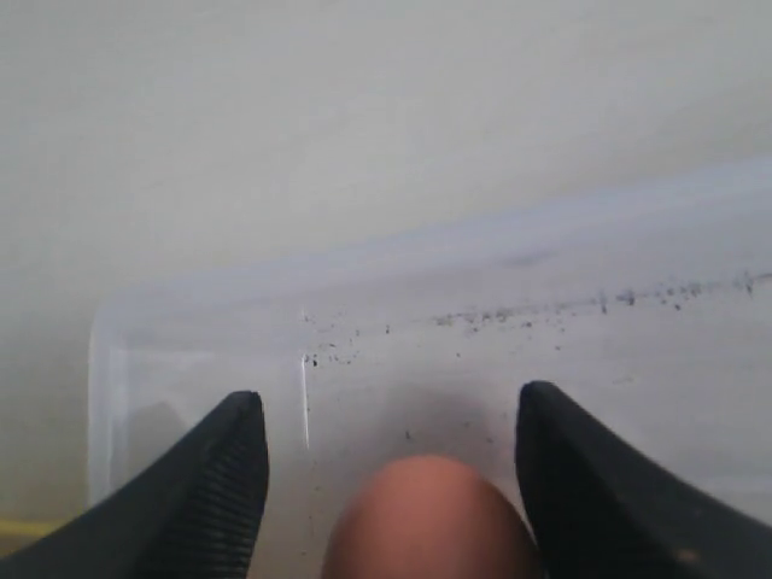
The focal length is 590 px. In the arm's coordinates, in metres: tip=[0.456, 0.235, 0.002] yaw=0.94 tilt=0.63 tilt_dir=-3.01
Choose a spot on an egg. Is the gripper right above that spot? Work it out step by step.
Egg: pixel (428, 520)
Going straight down, the gripper lands at: (436, 415)
Offset right in the picture ≈ 0.016 m
Offset up in the picture ≈ -0.008 m
Picture right, in the arm's axes = (cos(yaw), sin(yaw)) = (cos(0.94), sin(0.94)) = (0.590, 0.808)
Picture up, in the arm's axes = (-sin(yaw), cos(yaw)) = (-0.808, 0.590)
Move = offset right × picture right + offset up × picture up = 0.016 × (0.590, 0.808) + (-0.008) × (-0.808, 0.590) = (0.016, 0.008) m
Target = tip + move = (0.456, 0.235) + (0.016, 0.008) = (0.472, 0.243) m
Length of the move = √(0.016² + 0.008²) = 0.018 m
Lined up (within 0.02 m)? 0.018 < 0.02, so yes
